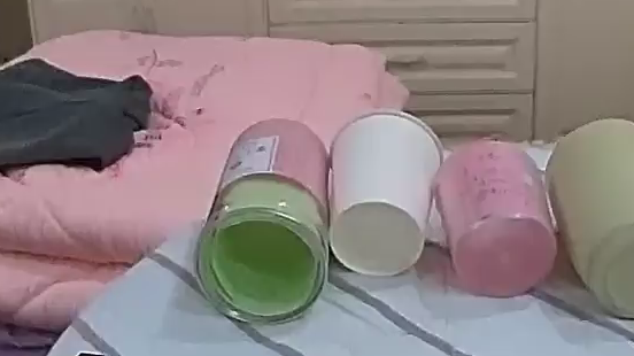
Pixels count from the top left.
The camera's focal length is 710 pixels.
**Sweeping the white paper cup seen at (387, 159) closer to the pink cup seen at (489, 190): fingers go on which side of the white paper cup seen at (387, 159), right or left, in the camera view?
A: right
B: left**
B

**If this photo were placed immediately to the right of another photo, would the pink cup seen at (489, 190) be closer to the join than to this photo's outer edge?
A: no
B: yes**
A

